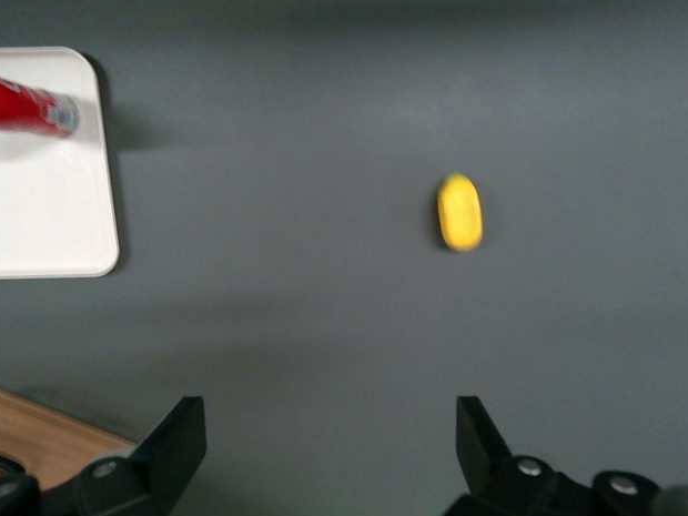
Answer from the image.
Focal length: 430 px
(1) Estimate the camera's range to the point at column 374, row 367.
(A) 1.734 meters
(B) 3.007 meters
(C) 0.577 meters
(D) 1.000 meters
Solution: C
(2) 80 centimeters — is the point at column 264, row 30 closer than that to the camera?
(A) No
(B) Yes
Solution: B
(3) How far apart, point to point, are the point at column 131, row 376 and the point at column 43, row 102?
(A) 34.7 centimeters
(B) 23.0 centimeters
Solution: A
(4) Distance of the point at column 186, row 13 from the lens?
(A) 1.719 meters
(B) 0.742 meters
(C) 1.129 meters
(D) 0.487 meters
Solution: D
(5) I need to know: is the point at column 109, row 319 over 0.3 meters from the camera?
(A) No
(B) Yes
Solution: B
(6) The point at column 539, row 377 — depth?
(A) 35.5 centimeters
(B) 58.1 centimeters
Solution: B
